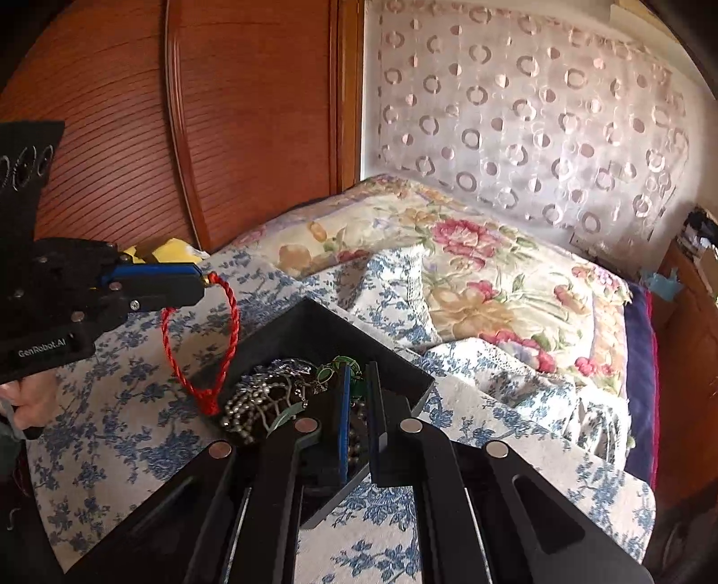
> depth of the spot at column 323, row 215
Around 37.7 inches.
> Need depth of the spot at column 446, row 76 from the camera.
Close to 52.1 inches.
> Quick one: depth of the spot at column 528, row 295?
Somewhere near 29.7 inches.
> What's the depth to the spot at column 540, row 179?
It's roughly 54.5 inches from the lens.
